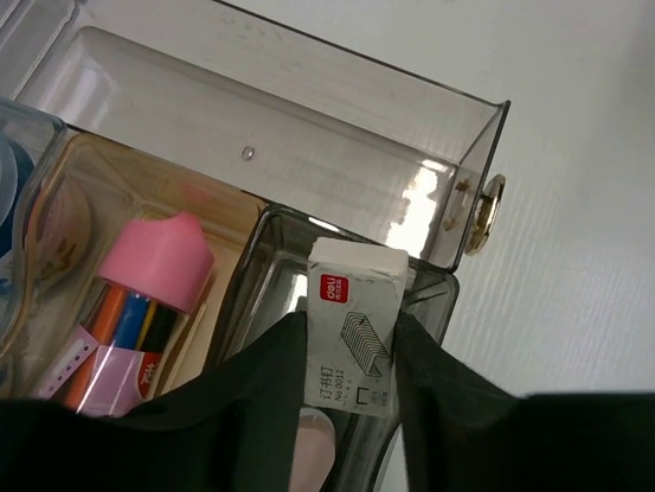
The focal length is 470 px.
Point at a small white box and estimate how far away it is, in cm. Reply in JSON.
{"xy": [357, 279], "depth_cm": 13.1}
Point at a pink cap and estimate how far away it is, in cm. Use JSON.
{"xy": [162, 260], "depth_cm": 19.0}
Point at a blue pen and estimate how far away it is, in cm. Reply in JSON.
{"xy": [135, 305], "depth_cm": 18.6}
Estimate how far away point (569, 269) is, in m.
0.25
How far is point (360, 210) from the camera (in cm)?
24.7
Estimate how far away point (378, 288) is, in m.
0.13
